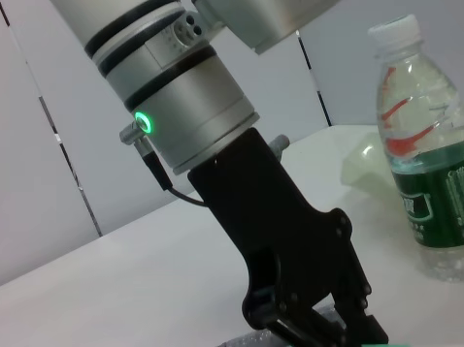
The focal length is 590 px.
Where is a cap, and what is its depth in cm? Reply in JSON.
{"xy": [395, 36], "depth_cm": 36.7}
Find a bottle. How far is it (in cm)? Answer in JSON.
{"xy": [429, 139], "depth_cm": 37.1}
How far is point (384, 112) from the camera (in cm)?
38.4
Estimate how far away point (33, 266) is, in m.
0.811
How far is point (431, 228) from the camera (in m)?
0.387
